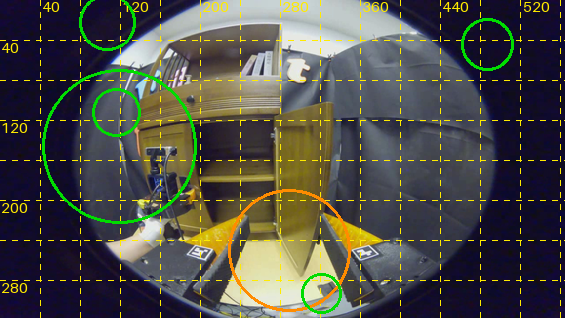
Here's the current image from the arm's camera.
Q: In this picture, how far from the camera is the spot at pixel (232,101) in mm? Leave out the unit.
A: 363
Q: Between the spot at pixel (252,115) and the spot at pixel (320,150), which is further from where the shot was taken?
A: spot at pixel (252,115)
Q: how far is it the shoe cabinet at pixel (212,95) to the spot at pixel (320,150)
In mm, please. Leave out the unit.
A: 384
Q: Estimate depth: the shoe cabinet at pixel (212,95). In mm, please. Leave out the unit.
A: 344
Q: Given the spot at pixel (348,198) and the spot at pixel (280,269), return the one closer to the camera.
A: spot at pixel (280,269)
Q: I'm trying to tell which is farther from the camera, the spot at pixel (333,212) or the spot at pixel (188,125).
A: spot at pixel (333,212)
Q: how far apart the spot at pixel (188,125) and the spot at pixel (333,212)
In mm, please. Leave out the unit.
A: 1300
